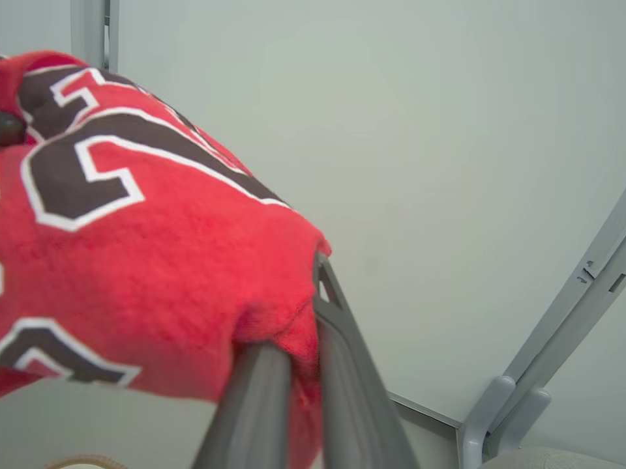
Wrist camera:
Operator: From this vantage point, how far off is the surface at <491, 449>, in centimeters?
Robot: The surface at <491, 449> sits about 65.6 centimeters away.
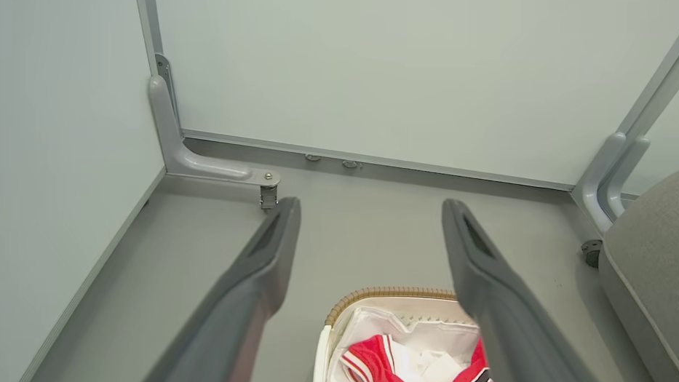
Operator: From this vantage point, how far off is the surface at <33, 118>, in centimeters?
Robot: The surface at <33, 118> sits about 36.0 centimeters away.
